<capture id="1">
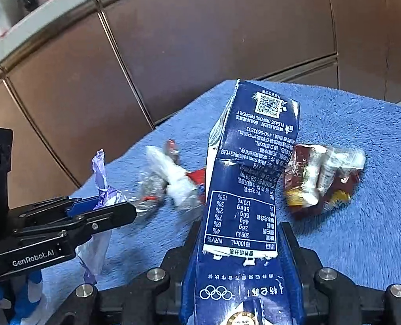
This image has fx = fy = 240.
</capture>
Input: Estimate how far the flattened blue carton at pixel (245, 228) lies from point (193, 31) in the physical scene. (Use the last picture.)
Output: approximately 0.488 m
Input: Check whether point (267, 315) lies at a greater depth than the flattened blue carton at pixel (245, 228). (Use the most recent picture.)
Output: no
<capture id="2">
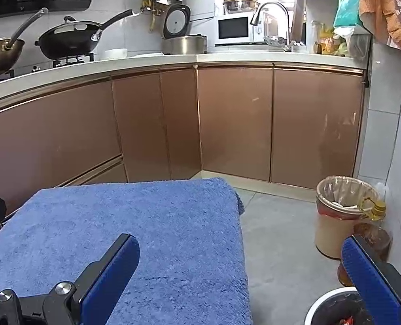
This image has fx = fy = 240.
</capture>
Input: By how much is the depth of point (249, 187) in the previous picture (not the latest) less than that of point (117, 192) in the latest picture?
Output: 0.474 m
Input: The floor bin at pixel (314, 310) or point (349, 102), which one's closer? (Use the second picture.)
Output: the floor bin at pixel (314, 310)
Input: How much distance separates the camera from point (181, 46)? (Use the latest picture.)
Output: approximately 1.364 m
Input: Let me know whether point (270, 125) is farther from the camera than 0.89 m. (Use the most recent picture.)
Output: yes
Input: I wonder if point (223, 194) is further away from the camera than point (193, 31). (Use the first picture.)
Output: no
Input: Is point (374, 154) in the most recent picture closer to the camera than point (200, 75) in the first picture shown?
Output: no
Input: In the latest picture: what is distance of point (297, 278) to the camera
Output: approximately 0.791 m
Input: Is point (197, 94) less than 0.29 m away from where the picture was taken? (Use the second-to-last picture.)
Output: no
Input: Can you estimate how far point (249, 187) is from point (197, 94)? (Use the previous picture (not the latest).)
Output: approximately 0.484 m
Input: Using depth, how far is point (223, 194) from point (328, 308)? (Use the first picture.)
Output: approximately 0.063 m
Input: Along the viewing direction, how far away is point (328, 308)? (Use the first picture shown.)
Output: approximately 0.056 m
